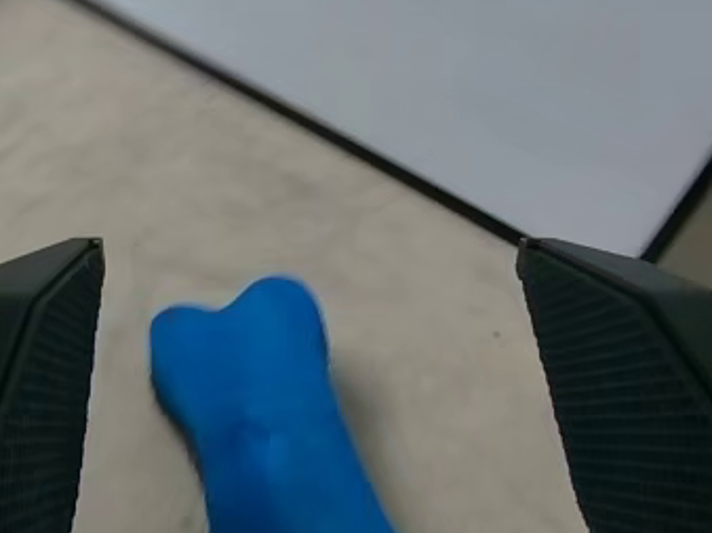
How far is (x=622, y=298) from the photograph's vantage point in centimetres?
8.6

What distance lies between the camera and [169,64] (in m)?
0.24

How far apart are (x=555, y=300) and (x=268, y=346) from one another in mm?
70

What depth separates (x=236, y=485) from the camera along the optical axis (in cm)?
14.3

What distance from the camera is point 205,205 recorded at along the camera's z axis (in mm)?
207

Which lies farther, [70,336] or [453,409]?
[453,409]

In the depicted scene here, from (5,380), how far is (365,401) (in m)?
0.12

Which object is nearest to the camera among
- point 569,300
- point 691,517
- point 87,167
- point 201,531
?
point 691,517

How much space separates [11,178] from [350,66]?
9.3 cm

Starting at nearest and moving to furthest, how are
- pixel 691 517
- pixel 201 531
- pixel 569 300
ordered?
pixel 691 517
pixel 569 300
pixel 201 531

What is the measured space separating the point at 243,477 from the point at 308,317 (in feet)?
0.12

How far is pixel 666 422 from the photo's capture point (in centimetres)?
7.7

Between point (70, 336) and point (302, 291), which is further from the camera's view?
point (302, 291)

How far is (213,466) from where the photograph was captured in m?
0.15

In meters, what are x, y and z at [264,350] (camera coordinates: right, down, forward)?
(-0.017, 0.016, 0.157)

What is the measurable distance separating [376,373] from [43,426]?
120 millimetres

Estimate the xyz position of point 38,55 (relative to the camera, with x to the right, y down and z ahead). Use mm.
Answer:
(-91, -61, 226)

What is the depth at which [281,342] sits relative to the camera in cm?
15.9

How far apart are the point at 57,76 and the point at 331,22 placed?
79mm

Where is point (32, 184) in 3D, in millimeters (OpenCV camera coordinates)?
(-80, -20, 196)

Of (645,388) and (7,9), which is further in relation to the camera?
(7,9)

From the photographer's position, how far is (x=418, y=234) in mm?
218

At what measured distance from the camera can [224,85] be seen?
23.8 cm
